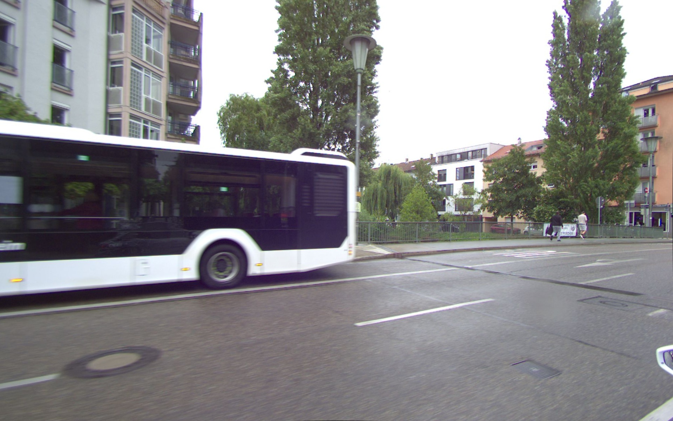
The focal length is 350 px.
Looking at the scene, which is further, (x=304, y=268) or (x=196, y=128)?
(x=196, y=128)

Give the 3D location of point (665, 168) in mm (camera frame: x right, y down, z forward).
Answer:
(37450, -4937, 39608)

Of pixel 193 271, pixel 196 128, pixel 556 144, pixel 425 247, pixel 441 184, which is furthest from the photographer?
pixel 441 184

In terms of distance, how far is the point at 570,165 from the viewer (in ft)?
116

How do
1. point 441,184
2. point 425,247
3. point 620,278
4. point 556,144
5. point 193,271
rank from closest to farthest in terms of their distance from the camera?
1. point 193,271
2. point 620,278
3. point 425,247
4. point 556,144
5. point 441,184

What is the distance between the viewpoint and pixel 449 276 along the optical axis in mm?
8203

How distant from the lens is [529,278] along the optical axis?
8040 mm

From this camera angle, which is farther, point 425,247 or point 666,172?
point 666,172

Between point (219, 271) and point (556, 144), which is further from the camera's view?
point (556, 144)

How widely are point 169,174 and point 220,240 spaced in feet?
8.85

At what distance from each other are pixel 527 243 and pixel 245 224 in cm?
1469

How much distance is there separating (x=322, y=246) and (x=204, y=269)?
8.91 feet

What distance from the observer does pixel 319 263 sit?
8.29 m

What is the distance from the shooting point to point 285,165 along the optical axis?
7.93 meters

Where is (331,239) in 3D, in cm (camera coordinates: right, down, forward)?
(-18, 63, 847)

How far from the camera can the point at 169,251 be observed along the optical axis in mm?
6714

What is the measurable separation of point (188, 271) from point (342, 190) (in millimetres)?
4003

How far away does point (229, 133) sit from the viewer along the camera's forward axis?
33526mm

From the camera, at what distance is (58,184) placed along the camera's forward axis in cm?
591

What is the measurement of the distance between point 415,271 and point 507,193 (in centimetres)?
3807

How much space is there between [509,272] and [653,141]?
4633 cm

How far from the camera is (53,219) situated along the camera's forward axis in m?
7.13

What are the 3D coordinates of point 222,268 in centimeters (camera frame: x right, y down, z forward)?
(-244, 110, 719)
